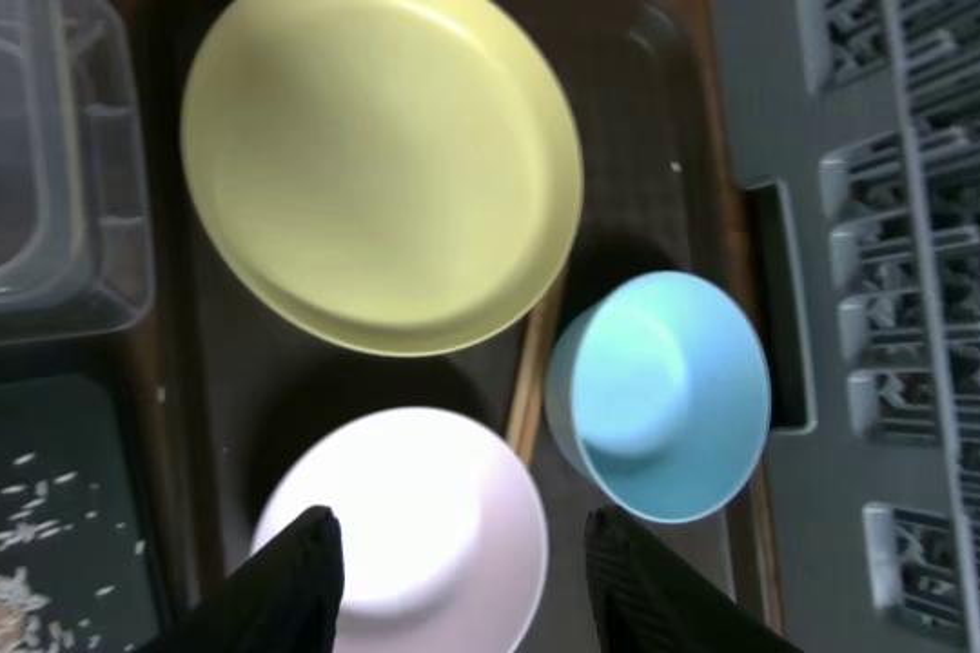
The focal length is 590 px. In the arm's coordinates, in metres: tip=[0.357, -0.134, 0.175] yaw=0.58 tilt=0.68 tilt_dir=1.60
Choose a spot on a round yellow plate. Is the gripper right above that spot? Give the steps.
Round yellow plate: at (380, 146)
Spot straight below the gripper: (314, 452)
Error right in the picture: about 0.032 m
Error up in the picture: about 0.139 m
Picture right, in the arm's axes = (cos(yaw), sin(yaw)) = (cos(0.58), sin(0.58)) = (0.836, 0.548)
Picture up, in the arm's axes = (-sin(yaw), cos(yaw)) = (-0.548, 0.836)
Move = error right * picture right + error up * picture up = 0.032 * (0.836, 0.548) + 0.139 * (-0.548, 0.836) = (-0.049, 0.134) m
New position = tip + move = (0.357, -0.134) + (-0.049, 0.134) = (0.308, 0.000) m
Length of the move = sqrt((-0.049)^2 + 0.134^2) = 0.143 m
Lined up (within 0.02 m)? 0.143 >= 0.02, so no
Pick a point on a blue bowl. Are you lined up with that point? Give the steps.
Blue bowl: at (659, 378)
Spot straight below the gripper: (314, 452)
Error right in the picture: about 0.194 m
Error up in the picture: about 0.031 m
Picture right, in the arm's axes = (cos(yaw), sin(yaw)) = (cos(0.58), sin(0.58)) = (0.836, 0.548)
Picture up, in the arm's axes = (-sin(yaw), cos(yaw)) = (-0.548, 0.836)
Move = error right * picture right + error up * picture up = 0.194 * (0.836, 0.548) + 0.031 * (-0.548, 0.836) = (0.145, 0.132) m
New position = tip + move = (0.357, -0.134) + (0.145, 0.132) = (0.502, -0.002) m
Length of the move = sqrt(0.145^2 + 0.132^2) = 0.196 m
Lined up (within 0.02 m)? 0.196 >= 0.02, so no
